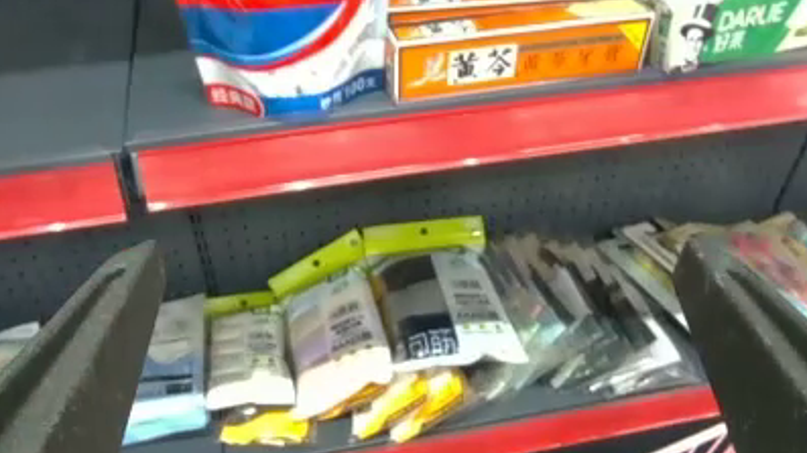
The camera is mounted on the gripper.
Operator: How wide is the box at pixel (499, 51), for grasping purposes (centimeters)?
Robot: Around 4.8 centimeters, I'd say.
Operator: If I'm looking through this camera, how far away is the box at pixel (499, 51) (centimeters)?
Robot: Roughly 45.1 centimeters from the viewpoint.
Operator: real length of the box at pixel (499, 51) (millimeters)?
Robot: Approximately 190 millimeters.
